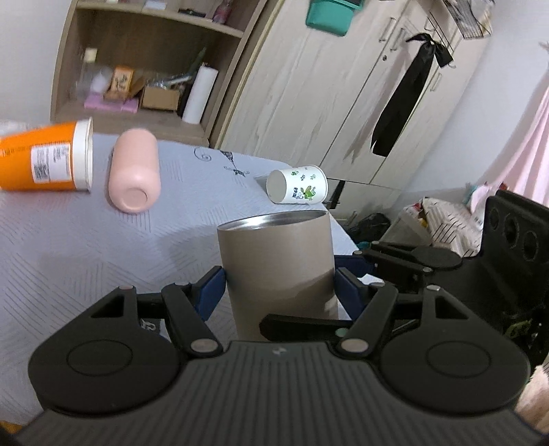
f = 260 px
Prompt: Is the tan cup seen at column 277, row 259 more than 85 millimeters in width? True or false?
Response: false

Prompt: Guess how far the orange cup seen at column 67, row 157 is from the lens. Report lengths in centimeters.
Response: 18.8 centimeters

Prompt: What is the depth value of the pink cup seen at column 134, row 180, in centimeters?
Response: 22.7 centimeters

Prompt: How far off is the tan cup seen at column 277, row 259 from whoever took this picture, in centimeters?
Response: 12.1 centimeters

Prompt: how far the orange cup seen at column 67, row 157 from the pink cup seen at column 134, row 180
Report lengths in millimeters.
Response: 80 millimeters

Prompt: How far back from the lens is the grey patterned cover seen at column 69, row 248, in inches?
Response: 7.1 inches

